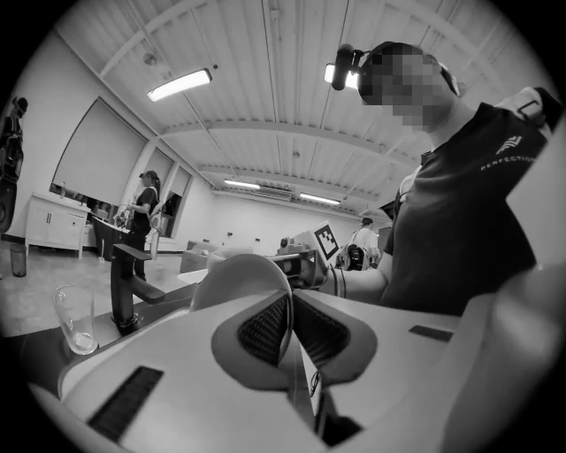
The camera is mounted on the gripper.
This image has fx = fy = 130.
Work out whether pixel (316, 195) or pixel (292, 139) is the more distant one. Pixel (316, 195)
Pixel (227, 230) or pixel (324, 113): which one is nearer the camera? Pixel (324, 113)
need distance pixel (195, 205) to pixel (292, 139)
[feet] 12.3 feet
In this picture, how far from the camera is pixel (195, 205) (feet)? 13.2 feet
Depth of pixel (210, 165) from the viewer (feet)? 11.8 feet
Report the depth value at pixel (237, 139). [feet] 7.9 feet
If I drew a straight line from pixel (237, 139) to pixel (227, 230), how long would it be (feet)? 10.4 feet
